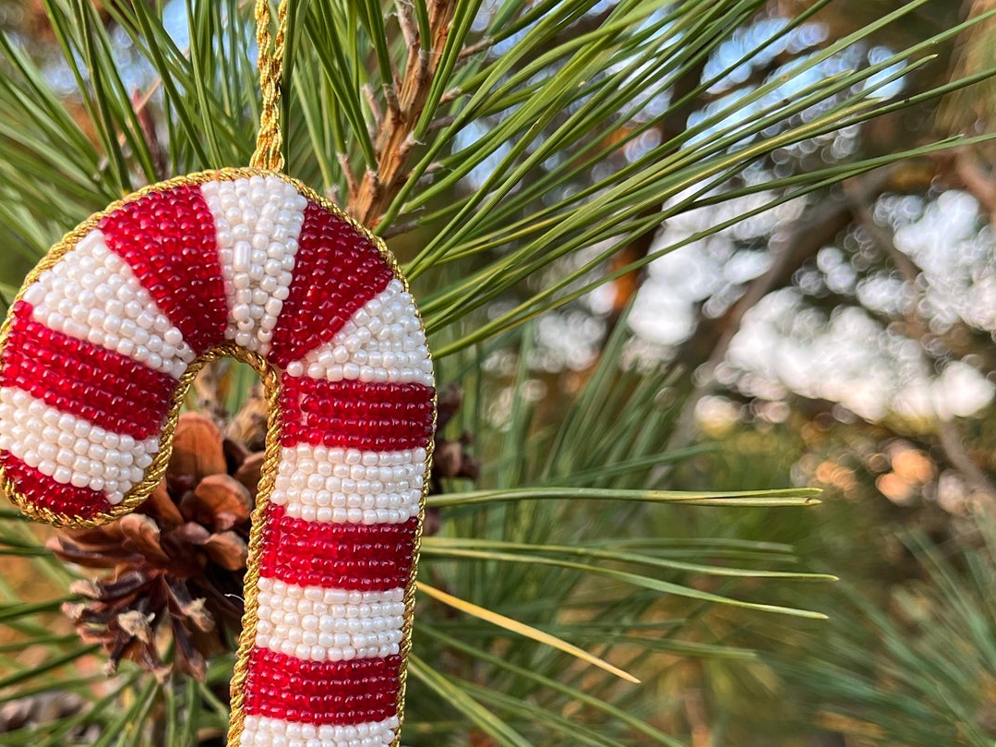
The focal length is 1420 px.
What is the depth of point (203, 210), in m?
0.216
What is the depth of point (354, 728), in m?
0.233
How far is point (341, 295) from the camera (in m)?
0.222
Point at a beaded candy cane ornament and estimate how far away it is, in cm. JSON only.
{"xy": [306, 503], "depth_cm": 22.5}
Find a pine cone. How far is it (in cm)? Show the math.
Location: (174, 553)
Edge pixels: (118, 663), (253, 396)
Span in the image = √((253 − 118)² + (663 − 396)²) = 299 px
Real span ≈ 5.4 cm
Depth = focal length × real span ÷ span in the image = 1420 × 5.4 ÷ 299 = 25.6 cm
